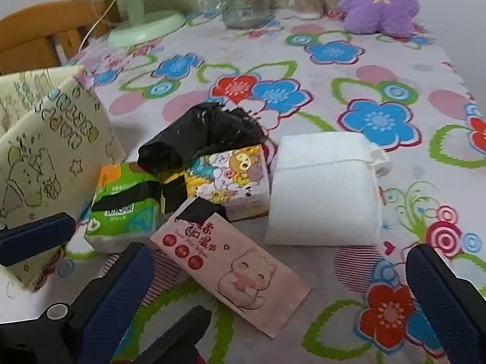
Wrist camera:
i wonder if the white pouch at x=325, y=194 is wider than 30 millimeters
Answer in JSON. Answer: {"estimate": true}
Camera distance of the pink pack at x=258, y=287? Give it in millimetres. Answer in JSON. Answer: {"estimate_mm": 163}
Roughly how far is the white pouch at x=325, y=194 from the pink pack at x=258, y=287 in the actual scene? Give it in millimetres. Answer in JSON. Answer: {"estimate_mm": 71}
